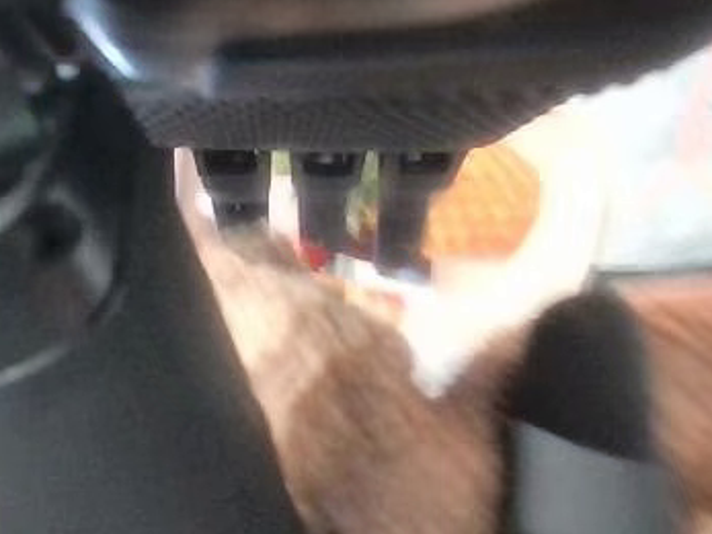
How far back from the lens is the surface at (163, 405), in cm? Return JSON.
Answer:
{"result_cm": 6.4}
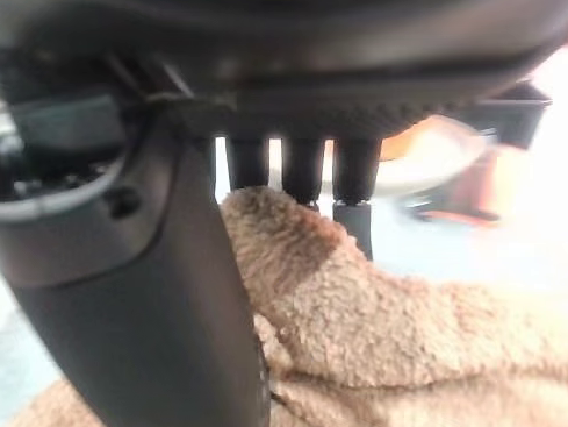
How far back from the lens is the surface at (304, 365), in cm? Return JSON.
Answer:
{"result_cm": 8.5}
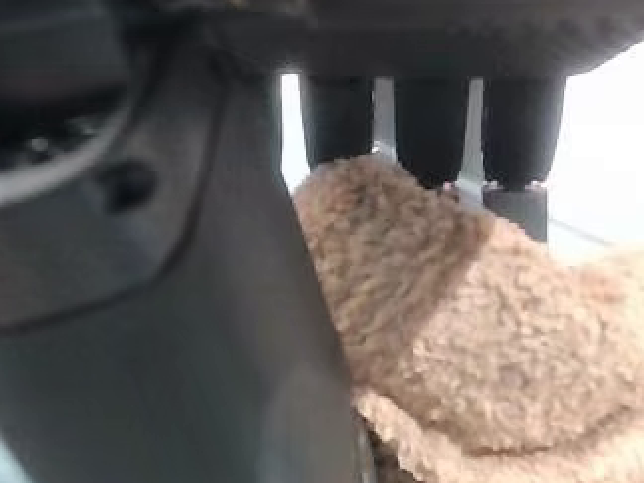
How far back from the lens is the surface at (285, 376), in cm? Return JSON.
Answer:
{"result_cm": 6.4}
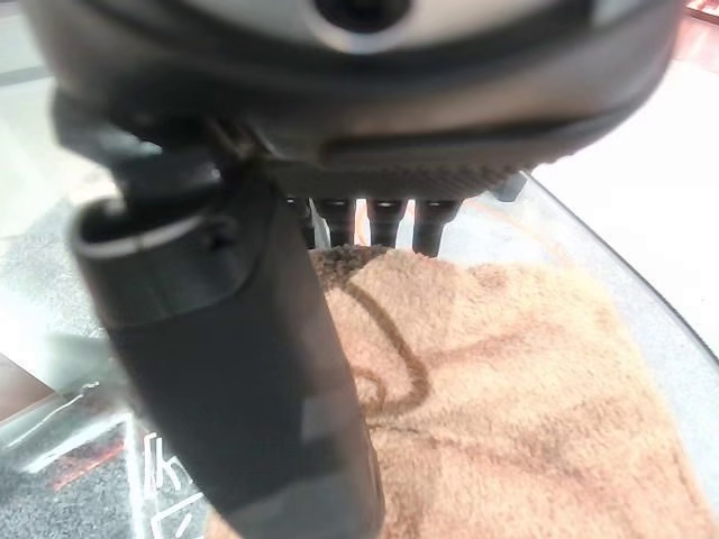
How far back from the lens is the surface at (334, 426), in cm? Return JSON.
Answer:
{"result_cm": 6.9}
